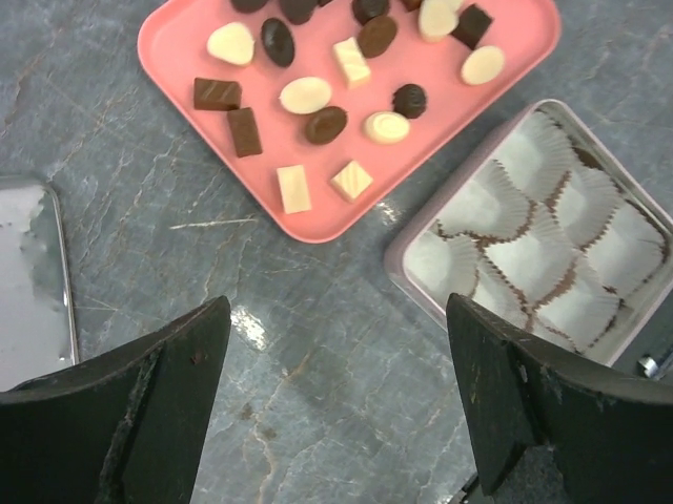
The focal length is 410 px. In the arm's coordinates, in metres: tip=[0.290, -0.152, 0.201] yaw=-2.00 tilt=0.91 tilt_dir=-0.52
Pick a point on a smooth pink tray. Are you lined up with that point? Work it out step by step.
Smooth pink tray: at (174, 36)
Spot straight below the gripper: (314, 282)
Gap right in the picture: about -0.110 m
Gap up in the picture: about 0.194 m
Picture right, in the arm's axes = (cos(yaw), sin(yaw)) = (cos(-2.00), sin(-2.00)) = (-0.416, -0.909)
Picture up, in the arm's axes = (-sin(yaw), cos(yaw)) = (0.909, -0.416)
Move = gap right * picture right + gap up * picture up = -0.110 * (-0.416, -0.909) + 0.194 * (0.909, -0.416) = (0.222, 0.019) m
New position = tip + move = (0.290, -0.152) + (0.222, 0.019) = (0.512, -0.133) m
Distance to move = sqrt(0.222^2 + 0.019^2) = 0.223 m
Lined up (within 0.02 m)? 0.223 >= 0.02, so no
